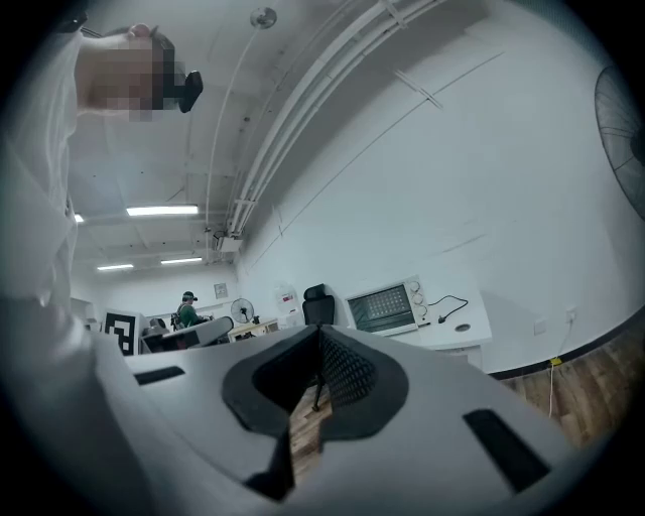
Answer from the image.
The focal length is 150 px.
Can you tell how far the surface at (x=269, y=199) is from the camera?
2673 millimeters from the camera.
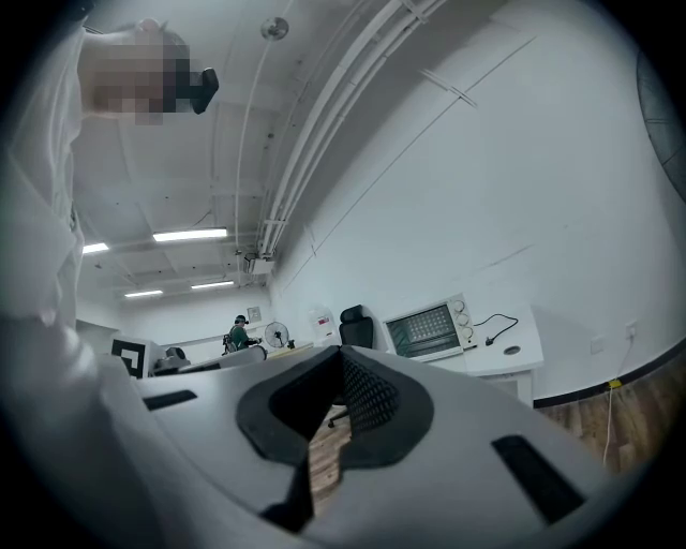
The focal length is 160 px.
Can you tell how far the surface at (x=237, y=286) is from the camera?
5066 millimeters from the camera.
